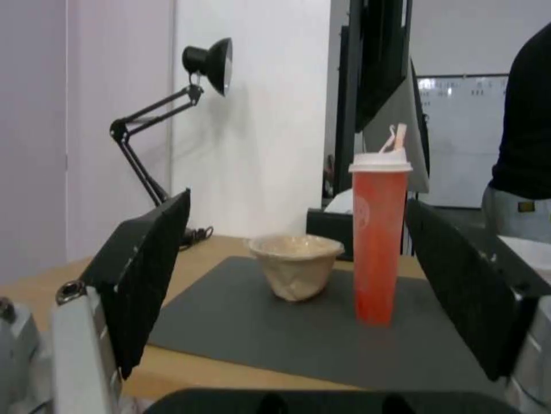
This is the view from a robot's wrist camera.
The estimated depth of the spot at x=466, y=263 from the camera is 4 inches.
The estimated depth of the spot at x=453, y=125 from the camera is 108 inches.
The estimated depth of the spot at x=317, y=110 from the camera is 36 inches.
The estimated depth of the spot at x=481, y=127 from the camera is 106 inches.
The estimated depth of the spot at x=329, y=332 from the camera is 15 inches.
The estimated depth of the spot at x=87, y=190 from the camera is 40 inches.
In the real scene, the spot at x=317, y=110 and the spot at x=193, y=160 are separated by 18 inches, point to point.
